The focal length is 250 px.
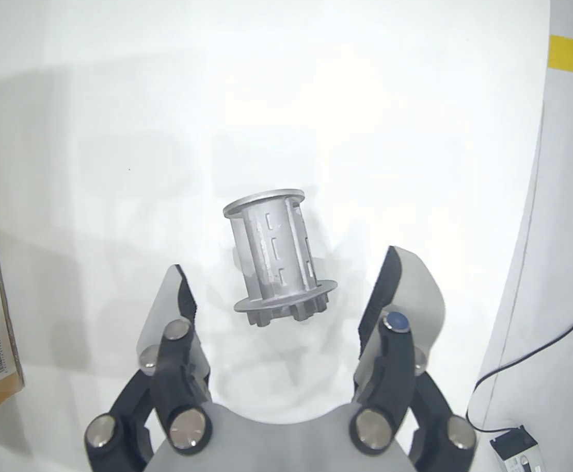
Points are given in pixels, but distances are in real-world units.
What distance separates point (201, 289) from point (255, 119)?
0.120 meters

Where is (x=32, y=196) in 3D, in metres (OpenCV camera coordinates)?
(-0.190, -0.030, 0.181)

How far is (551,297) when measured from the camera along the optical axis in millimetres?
683

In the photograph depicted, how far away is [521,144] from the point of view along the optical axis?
0.467 feet

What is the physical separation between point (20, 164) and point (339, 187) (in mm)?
234

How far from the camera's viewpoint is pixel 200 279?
175mm

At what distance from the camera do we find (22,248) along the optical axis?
18.7cm

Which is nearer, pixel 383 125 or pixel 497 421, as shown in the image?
pixel 383 125

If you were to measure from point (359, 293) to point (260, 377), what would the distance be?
0.096m

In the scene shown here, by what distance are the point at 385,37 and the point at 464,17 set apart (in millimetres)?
50

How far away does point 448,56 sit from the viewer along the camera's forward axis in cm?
14.1

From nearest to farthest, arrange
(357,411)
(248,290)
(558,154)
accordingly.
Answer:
(357,411) < (248,290) < (558,154)

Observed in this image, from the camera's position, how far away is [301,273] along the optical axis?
0.120 metres

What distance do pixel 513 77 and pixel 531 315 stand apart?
893mm

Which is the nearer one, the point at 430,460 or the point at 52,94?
the point at 430,460

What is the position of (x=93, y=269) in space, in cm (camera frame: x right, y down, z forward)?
(-14.4, 2.6, 18.3)

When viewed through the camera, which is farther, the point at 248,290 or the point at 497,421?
the point at 497,421

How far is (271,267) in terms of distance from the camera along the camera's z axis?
0.390 ft

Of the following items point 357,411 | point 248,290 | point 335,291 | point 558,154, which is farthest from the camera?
point 558,154

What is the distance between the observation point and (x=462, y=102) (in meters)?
0.144

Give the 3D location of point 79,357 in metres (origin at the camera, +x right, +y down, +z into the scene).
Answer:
(-0.169, 0.100, 0.195)

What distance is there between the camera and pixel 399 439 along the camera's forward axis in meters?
0.173

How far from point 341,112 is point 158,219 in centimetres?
13.9
